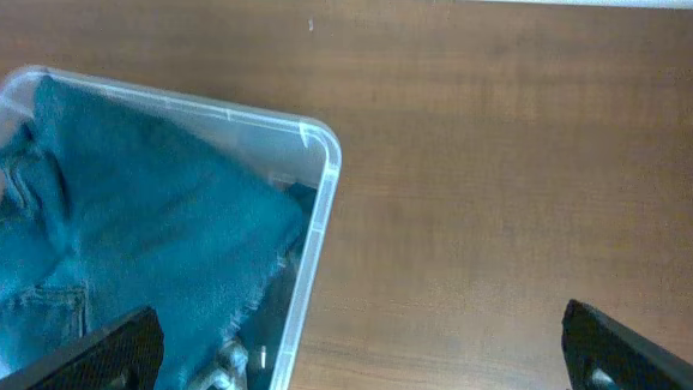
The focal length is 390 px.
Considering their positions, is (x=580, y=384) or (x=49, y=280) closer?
(x=580, y=384)

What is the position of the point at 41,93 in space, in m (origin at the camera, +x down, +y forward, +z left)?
(-0.078, 0.292, 0.233)

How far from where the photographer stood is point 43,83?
11.54 inches

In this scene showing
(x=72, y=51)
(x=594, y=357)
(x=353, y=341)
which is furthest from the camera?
(x=72, y=51)

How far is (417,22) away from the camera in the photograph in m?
0.451

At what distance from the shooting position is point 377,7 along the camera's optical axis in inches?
18.06

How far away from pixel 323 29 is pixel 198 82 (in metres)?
0.160

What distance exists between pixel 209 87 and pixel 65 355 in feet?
1.394

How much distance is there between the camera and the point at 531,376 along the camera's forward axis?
14.22 inches

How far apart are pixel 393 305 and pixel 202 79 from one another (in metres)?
0.332

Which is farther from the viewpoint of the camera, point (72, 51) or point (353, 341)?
point (72, 51)

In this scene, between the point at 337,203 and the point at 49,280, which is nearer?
the point at 49,280

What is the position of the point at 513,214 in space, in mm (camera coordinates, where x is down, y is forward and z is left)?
(19, 395, -170)

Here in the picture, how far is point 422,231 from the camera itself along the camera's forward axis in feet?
1.302

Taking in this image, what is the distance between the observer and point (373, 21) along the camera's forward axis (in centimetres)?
45.5

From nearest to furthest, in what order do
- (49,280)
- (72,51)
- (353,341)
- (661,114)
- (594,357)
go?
(594,357) < (49,280) < (353,341) < (661,114) < (72,51)

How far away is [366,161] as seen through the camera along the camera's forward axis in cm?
41.7

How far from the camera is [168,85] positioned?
0.453 meters

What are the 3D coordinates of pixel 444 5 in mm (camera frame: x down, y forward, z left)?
(-225, 454, -116)

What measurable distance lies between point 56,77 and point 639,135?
21.40 inches

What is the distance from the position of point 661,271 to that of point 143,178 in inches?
18.71

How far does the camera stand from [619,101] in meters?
0.414

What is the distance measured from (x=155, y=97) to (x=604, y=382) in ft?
1.020
